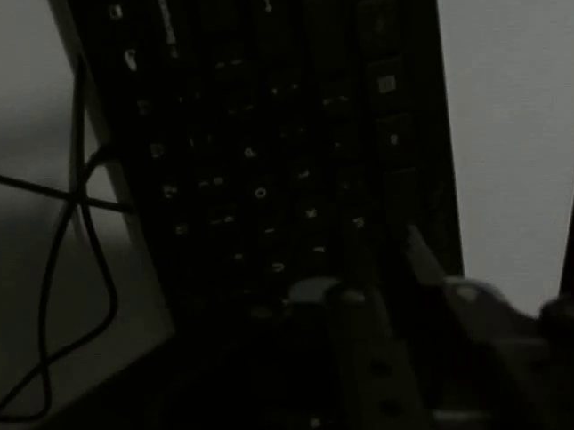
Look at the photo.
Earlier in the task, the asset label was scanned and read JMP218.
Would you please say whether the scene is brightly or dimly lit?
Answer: Dimly lit.
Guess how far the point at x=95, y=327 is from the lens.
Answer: The camera sees the point at x=95, y=327 at a depth of 0.339 m.
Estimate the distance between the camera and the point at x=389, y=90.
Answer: The z-distance from the camera to the point at x=389, y=90 is 0.262 m.
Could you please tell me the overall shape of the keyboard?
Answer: The keyboard has a rectangular shape.
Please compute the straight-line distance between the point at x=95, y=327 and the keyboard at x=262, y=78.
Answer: The distance separating the point at x=95, y=327 and the keyboard at x=262, y=78 is roughly 0.167 m.
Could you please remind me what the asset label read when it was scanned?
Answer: It read JMP218.
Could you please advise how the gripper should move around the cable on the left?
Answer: Please move slowly and steer clear of the cable's loops so that it doesn't get snagged or pulled.
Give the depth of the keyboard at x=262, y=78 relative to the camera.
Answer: The keyboard at x=262, y=78 sits 0.257 m from the camera.
